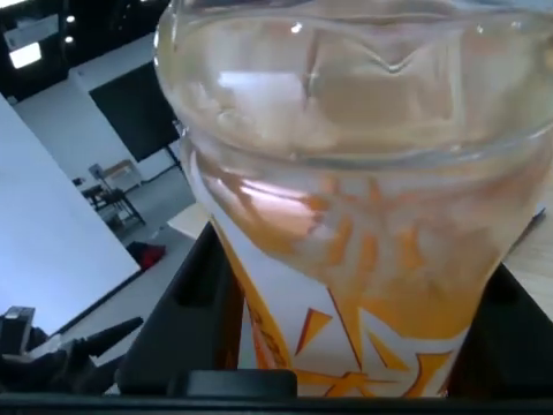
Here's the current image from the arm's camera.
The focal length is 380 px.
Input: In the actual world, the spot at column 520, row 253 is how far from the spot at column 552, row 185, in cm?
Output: 11.1 cm
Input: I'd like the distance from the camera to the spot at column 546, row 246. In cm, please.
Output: 32.4 cm
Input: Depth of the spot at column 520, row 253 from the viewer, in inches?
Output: 13.2 in
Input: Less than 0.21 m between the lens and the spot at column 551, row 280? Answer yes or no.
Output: no
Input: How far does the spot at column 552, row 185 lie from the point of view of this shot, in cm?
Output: 38.7 cm
